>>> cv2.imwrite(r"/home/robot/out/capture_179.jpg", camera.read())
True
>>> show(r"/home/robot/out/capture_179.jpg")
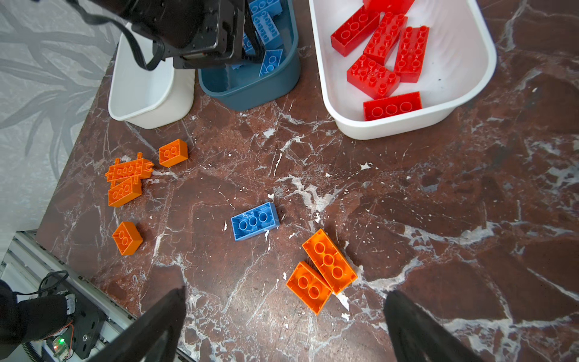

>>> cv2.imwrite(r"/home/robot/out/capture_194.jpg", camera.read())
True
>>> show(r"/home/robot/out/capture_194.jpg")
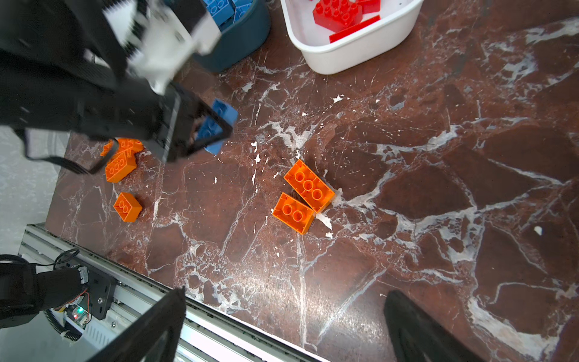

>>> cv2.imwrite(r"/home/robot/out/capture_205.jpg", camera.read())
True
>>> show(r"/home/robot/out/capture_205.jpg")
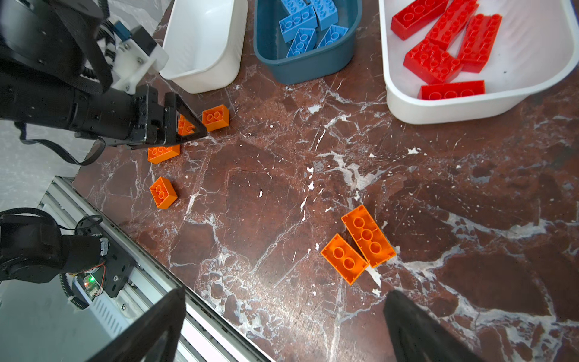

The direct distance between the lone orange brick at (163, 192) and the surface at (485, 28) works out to 53.1 centimetres.
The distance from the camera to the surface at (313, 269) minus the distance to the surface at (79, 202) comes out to -21.9 centimetres.
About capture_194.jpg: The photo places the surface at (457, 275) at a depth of 20.8 centimetres.
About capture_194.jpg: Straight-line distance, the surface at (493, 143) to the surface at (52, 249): 84.9 centimetres.
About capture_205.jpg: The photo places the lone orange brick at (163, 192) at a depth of 37.8 centimetres.
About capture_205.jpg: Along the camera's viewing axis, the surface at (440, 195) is 24.8 centimetres out.
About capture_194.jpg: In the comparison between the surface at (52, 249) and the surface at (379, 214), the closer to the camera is the surface at (379, 214).
